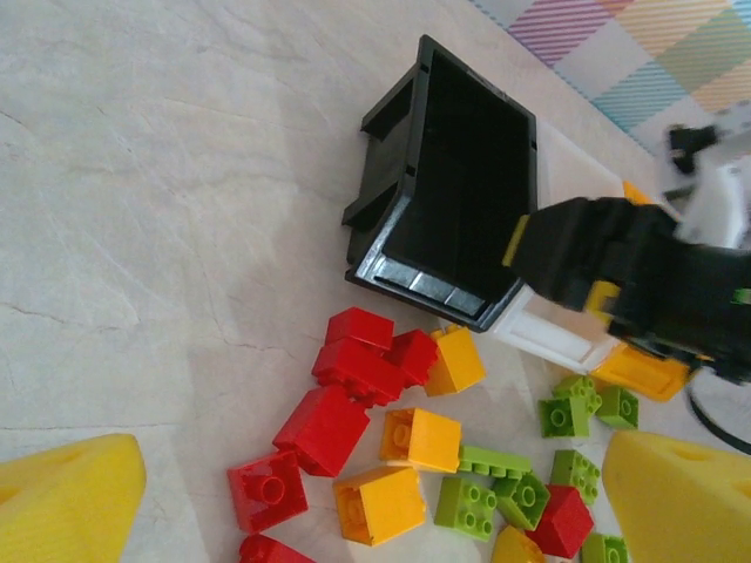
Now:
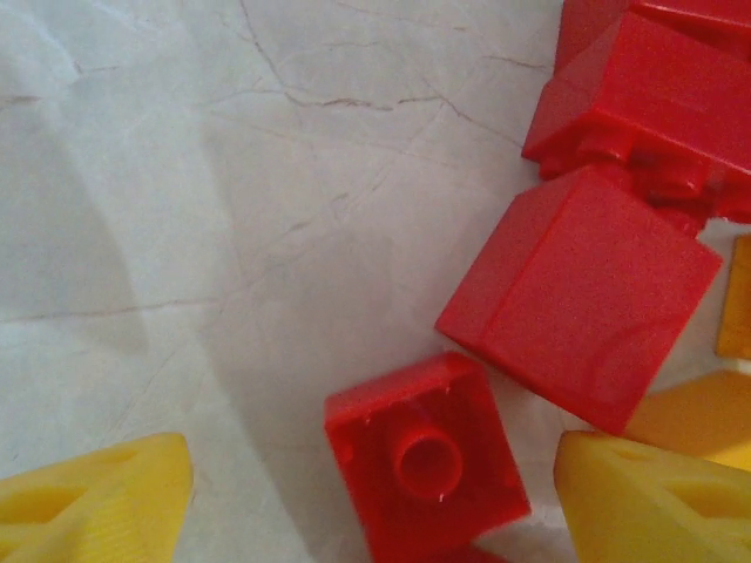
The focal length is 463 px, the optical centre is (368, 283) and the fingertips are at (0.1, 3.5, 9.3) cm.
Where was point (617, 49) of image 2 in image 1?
[342, 348]
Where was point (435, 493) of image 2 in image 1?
[274, 501]
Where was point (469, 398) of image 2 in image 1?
[288, 465]
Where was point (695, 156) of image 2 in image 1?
[364, 383]
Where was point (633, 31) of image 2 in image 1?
[347, 343]
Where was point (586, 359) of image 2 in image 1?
[327, 452]
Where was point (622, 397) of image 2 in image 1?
[338, 464]
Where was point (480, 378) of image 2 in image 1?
[293, 456]
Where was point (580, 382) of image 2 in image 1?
[324, 459]
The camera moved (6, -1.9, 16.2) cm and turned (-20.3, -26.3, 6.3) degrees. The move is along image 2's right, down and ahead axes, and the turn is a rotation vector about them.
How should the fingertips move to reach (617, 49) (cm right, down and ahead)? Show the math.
Same point in image 1: (342, 348)
Lens distortion: small
With the camera's turn undone = (342, 348) rotated by (20.3, 26.3, -6.3) degrees = (567, 167)
Parallax in y = 167 − 49 = 118 px
Pixels from centre = 167 − 283 = -116 px
Depth = (focal length × move down − pixels from centre × move ahead) ÷ parallax = (463 × (-1.9) − (-116) × 16.2) ÷ 118 = (-879.7 − (-1879.2)) ÷ 118 = 999.5 ÷ 118 = 8.5 cm
Right of the camera = (x − centre x) × depth ÷ focal length = (617 − 368) × 8.5 ÷ 463 = 4.6 cm
Down from the camera = (y − centre y) × depth ÷ focal length = (49 − 283) × 8.5 ÷ 463 = -4.3 cm
Offset = (right, down, depth) − fingertips = (4.6, -4.3, 8.5) − (0.1, 3.5, 9.3) = (4.5, -7.8, -0.8) cm
Between the fingers? no
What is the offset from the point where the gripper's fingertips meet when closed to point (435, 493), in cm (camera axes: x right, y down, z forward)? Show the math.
Same point in image 1: (274, 501)
Lens distortion: small
With the camera's turn undone = (274, 501) rotated by (20.3, 26.3, -6.3) degrees = (505, 320)
Parallax in y = 320 − 493 = -173 px
Pixels from centre = 320 − 283 = 37 px
Depth = (focal length × move down − pixels from centre × move ahead) ÷ parallax = (463 × (-1.9) − 37 × 16.2) ÷ (-173) = (-879.7 − 599.4) ÷ (-173) = -1479.1 ÷ (-173) = 8.5 cm
Right of the camera = (x − centre x) × depth ÷ focal length = (435 − 368) × 8.5 ÷ 463 = 1.2 cm
Down from the camera = (y − centre y) × depth ÷ focal length = (493 − 283) × 8.5 ÷ 463 = 3.9 cm
Offset = (right, down, depth) − fingertips = (1.2, 3.9, 8.5) − (0.1, 3.5, 9.3) = (1.1, 0.4, -0.8) cm
Between the fingers? yes
